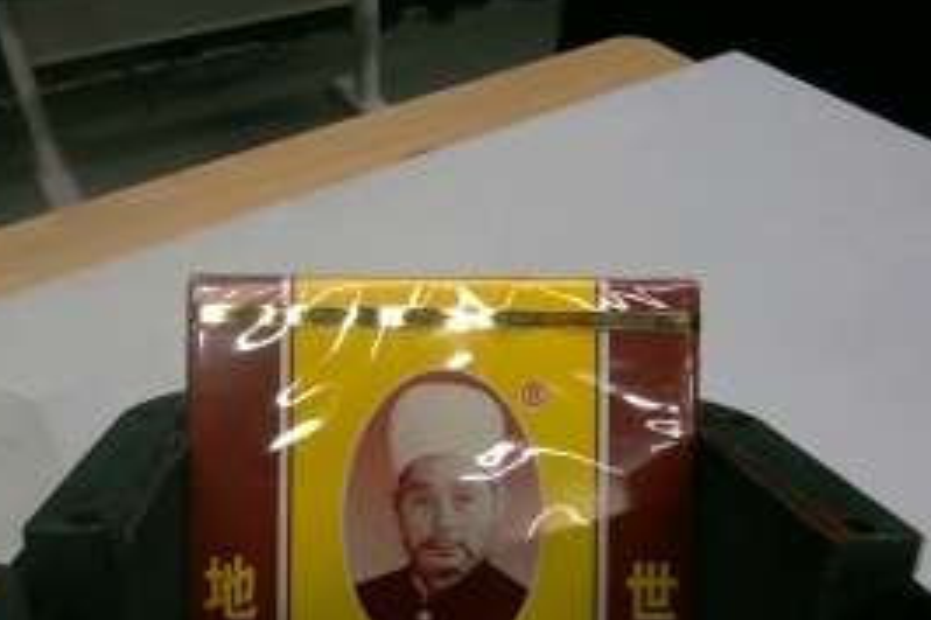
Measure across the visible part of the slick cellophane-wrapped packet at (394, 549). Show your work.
Physical span ~ 5.7 cm
Edge pixels: (189, 548), (690, 552)
Span in the image = sqrt((690 - 189)**2 + (552 - 548)**2) = 501 px
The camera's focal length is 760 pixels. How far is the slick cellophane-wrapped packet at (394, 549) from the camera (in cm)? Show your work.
Distance from the camera = focal length * physical span / span in the image = 760 * 5.7 / 501 = 8.6 cm
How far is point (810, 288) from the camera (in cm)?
36.1
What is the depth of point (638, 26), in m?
1.152
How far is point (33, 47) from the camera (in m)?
1.349
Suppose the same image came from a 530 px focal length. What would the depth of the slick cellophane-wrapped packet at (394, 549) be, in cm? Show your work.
Distance from the camera = focal length * physical span / span in the image = 530 * 5.7 / 501 = 6.0 cm
